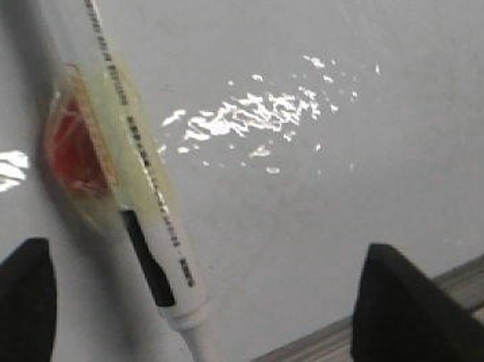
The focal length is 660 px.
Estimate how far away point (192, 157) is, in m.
0.220
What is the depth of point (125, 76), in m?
0.179
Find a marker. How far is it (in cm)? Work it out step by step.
Pixel: (100, 149)
Edges: (58, 175), (153, 140)
Size in pixels = sqrt((153 - 58)^2 + (175 - 140)^2) = 101 px
Physical size: about 2.9 cm
Depth = focal length * physical size / size in pixels = 660 * 2.9 / 101 = 19.0 cm
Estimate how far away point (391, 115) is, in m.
0.280
